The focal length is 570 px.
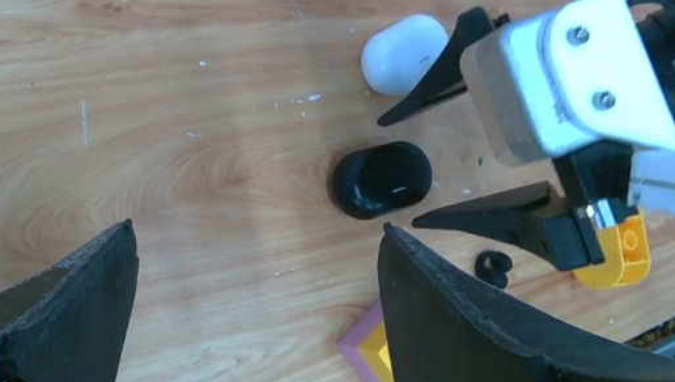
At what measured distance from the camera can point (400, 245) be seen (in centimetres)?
13.1

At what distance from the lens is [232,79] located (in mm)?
303

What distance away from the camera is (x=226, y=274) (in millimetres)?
289

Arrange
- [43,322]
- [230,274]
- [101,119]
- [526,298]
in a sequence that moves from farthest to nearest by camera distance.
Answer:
[526,298] → [230,274] → [101,119] → [43,322]

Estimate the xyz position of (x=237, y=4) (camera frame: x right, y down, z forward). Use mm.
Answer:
(-57, -105, 310)

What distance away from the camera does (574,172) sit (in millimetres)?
219

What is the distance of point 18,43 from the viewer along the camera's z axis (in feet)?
0.801

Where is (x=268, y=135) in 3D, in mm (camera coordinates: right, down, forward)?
(-39, -31, 312)

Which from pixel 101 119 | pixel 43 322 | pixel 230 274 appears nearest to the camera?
pixel 43 322

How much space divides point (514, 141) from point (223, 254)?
0.164 meters

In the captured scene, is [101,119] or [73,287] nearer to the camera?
[73,287]

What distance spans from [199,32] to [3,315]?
0.790 feet

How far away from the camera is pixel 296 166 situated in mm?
319

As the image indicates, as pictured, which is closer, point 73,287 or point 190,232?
point 73,287

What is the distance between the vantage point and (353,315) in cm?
32.8

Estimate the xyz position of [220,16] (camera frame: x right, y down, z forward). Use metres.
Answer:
(-0.065, -0.096, 0.304)

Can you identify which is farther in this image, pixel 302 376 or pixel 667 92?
pixel 302 376

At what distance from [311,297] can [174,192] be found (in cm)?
9.6

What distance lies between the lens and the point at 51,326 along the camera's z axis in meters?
0.082

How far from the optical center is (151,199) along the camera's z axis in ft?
0.889

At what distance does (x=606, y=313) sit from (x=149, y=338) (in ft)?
1.126

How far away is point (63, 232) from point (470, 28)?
19.7 cm

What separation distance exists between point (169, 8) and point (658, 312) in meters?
0.439
